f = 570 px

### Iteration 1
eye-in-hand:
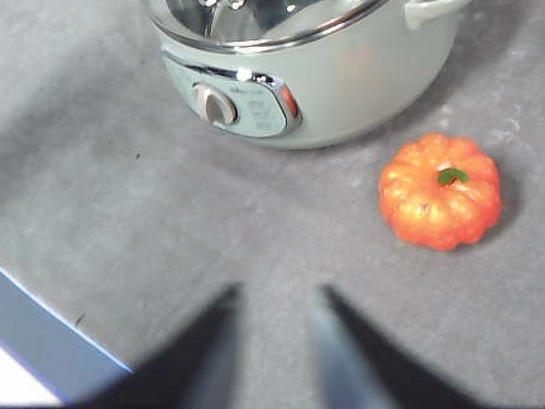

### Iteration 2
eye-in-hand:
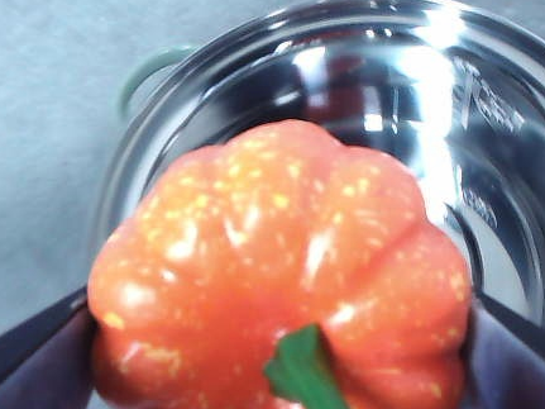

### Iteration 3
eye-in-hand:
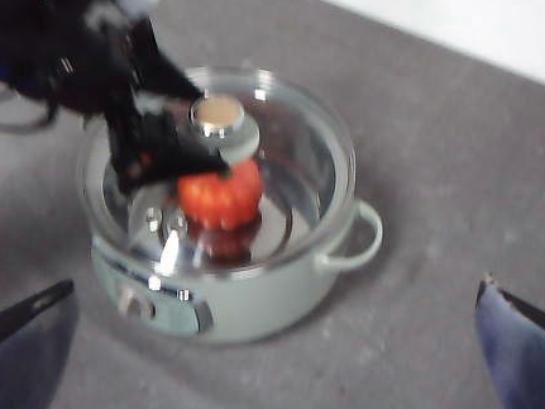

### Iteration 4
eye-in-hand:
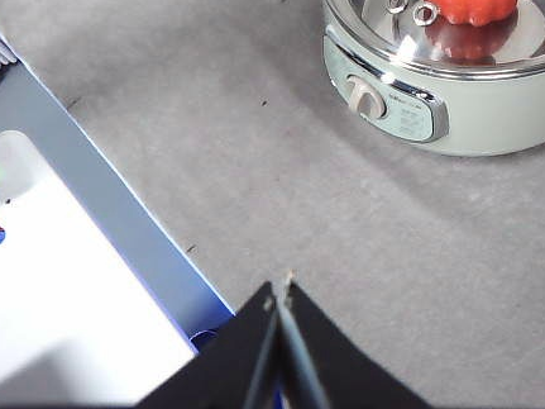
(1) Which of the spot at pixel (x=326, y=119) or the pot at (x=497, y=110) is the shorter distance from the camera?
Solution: the pot at (x=497, y=110)
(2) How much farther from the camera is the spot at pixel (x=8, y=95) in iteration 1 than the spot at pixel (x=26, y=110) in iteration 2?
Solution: 13 cm
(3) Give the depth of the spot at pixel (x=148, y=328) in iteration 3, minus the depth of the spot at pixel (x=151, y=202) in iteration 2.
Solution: 43 cm
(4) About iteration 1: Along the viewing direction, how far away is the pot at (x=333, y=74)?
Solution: approximately 39 cm
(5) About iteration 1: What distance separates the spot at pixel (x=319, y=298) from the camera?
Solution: approximately 42 cm
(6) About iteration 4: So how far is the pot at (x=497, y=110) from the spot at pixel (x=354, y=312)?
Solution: approximately 19 cm
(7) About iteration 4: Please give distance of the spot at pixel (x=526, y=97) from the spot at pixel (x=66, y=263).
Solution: approximately 41 cm
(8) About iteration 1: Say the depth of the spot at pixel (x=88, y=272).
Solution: approximately 49 cm
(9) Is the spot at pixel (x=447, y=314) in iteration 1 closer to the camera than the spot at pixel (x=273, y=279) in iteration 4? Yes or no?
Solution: yes
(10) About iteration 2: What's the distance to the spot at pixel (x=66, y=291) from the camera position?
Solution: approximately 41 cm
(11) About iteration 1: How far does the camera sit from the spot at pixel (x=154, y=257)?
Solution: approximately 48 cm
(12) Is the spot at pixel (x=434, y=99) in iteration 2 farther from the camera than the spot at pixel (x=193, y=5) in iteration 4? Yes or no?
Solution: no
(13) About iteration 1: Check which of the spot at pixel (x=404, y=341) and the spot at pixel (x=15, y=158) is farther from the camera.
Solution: the spot at pixel (x=15, y=158)
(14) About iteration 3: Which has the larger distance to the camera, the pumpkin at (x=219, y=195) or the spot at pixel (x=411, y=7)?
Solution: the spot at pixel (x=411, y=7)
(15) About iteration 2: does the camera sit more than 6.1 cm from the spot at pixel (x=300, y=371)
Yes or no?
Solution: yes
